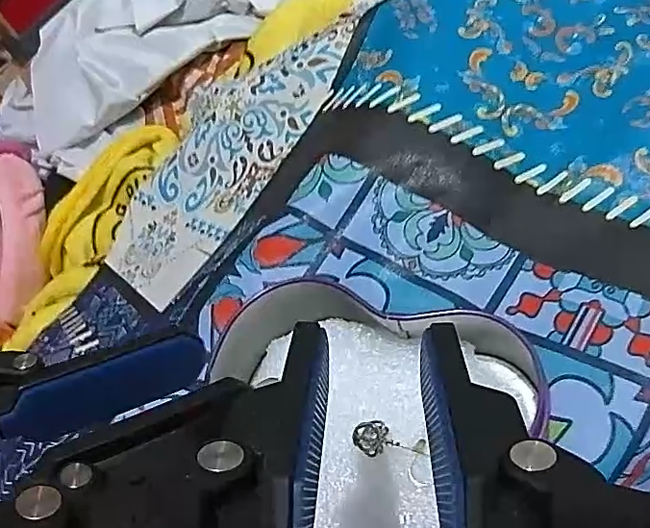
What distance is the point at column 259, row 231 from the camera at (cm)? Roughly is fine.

Somewhere near 24 centimetres.

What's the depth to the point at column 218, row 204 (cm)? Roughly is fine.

About 30 centimetres from the camera.

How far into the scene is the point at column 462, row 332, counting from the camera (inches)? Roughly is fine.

Around 7 inches.

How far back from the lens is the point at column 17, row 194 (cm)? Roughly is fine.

About 58 centimetres.

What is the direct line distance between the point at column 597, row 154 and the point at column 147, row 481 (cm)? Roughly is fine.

Best guess: 21 centimetres.

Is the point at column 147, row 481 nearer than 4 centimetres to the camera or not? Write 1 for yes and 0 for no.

0

